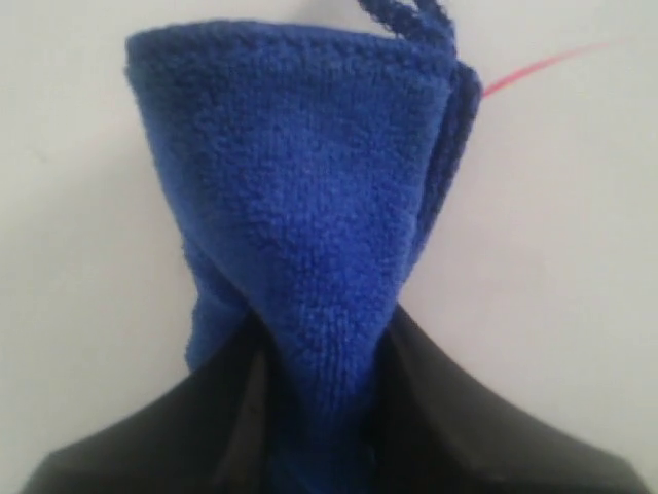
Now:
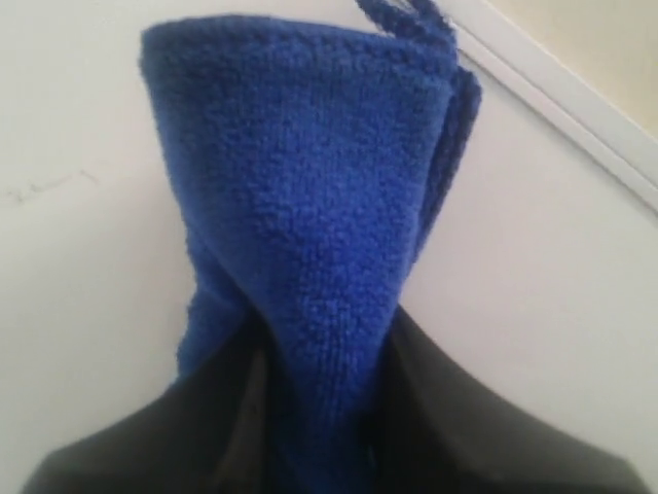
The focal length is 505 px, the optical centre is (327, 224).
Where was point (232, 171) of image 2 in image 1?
moved
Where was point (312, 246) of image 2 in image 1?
moved
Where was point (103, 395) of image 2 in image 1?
hidden
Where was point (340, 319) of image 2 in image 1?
moved
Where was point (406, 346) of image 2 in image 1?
on the gripper
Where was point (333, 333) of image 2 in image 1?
moved
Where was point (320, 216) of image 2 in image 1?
moved
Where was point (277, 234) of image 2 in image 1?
moved
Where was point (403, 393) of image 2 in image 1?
on the gripper
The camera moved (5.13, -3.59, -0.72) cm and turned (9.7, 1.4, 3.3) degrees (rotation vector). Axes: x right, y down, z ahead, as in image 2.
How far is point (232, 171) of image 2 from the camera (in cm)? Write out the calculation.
Match in image 1: it moved, so can't triangulate
Depth by eye ≈ 8.6 cm
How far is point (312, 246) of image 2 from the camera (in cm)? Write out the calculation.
Match in image 1: it moved, so can't triangulate
Depth by eye ≈ 8.9 cm
